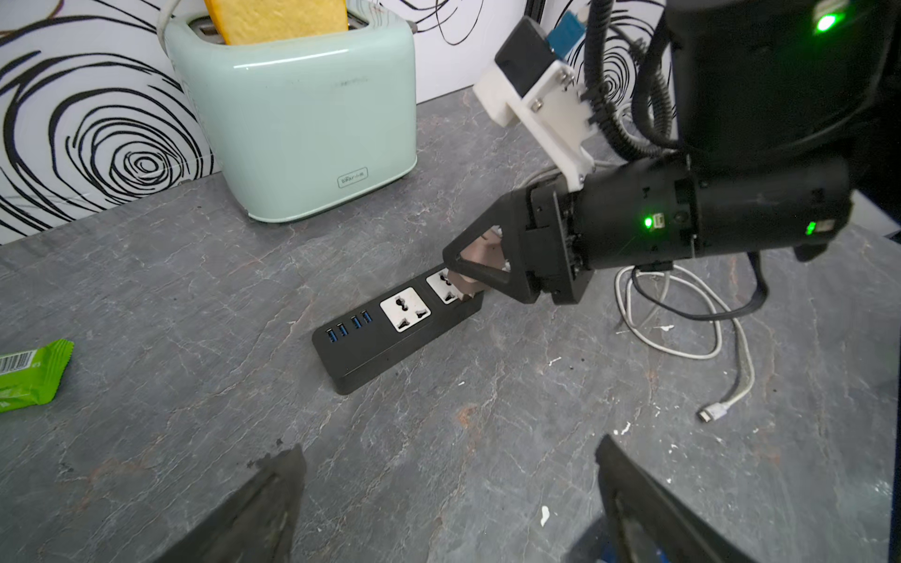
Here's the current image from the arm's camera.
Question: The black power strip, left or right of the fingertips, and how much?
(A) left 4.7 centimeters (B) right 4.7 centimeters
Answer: A

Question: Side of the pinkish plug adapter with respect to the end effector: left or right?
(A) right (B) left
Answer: A

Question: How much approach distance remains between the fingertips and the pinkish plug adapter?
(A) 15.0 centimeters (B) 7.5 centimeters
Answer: A

